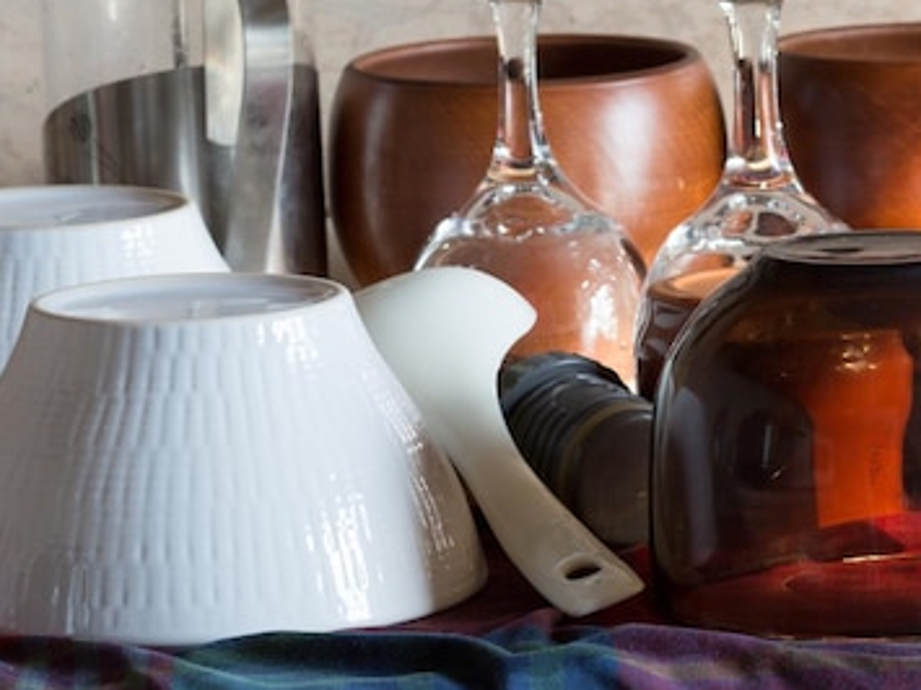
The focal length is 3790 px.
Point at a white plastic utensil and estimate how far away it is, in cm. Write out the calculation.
Pixel: (473, 429)
Opposite edges: (406, 273), (587, 613)
Size in the image = sqrt((587 - 406)^2 + (613 - 273)^2) = 385 px
Real size: about 10.7 cm
Distance = focal length * real size / size in the image = 3790 * 10.7 / 385 = 105.3 cm
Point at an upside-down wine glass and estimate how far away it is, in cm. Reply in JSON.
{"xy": [751, 133], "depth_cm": 115.6}
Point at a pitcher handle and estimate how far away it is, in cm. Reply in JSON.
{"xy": [247, 92], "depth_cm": 128.8}
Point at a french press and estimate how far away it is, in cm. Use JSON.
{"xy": [182, 1], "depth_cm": 134.0}
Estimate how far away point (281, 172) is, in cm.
131.2
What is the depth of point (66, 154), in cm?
131.4
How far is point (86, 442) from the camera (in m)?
0.95
